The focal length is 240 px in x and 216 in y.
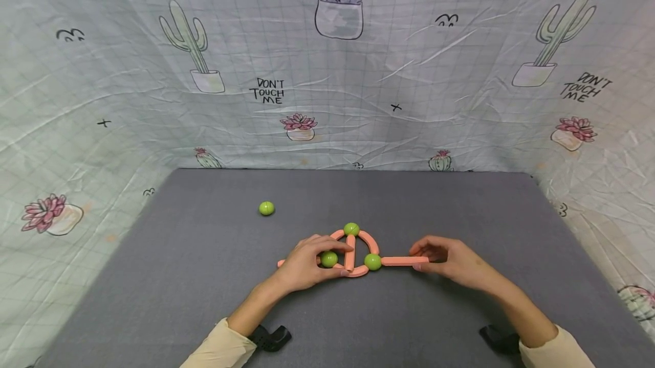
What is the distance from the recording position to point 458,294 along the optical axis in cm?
44.5

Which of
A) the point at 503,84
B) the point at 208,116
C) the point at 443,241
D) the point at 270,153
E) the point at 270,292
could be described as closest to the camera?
the point at 270,292

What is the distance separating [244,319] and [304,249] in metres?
0.143

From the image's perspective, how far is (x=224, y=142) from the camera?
61.7 cm

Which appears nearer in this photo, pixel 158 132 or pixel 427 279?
pixel 427 279

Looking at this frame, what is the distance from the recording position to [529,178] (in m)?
0.660

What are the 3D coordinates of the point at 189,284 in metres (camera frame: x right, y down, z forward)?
(-0.279, 0.216, 0.477)

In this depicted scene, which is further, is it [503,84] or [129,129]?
[129,129]

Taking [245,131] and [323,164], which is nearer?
[245,131]

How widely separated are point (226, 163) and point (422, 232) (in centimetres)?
54.8

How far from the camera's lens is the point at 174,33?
41.4 cm

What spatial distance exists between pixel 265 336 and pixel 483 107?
644mm

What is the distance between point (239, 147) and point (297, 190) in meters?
0.196

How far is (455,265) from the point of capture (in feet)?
1.277

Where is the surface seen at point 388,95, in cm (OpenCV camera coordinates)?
(11.8, -20.1, 48.4)

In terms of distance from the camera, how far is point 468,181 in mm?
655

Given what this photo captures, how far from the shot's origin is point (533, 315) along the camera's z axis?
1.039ft

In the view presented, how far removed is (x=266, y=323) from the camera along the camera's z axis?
0.422 m

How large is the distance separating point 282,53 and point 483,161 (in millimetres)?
575

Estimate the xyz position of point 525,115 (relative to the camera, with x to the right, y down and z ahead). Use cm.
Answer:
(42.6, -17.0, 52.5)

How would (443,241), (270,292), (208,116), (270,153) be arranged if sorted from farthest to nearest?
1. (270,153)
2. (208,116)
3. (443,241)
4. (270,292)

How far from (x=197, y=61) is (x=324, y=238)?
0.439m

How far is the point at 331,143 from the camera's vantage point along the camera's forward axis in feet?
2.001
